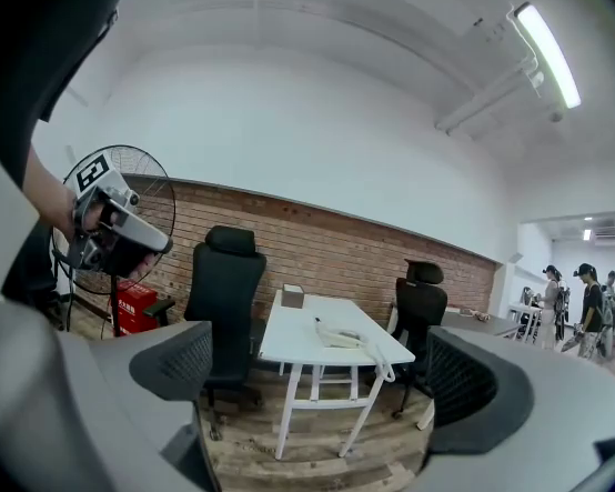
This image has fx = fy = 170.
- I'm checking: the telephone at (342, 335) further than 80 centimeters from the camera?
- nope
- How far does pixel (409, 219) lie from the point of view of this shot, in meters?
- 1.351 meters
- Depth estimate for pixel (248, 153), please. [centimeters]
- 114.0 centimeters
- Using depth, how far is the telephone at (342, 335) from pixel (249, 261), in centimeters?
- 81.5 centimeters
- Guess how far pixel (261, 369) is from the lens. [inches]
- 49.8 inches
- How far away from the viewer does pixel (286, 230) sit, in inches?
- 52.1 inches
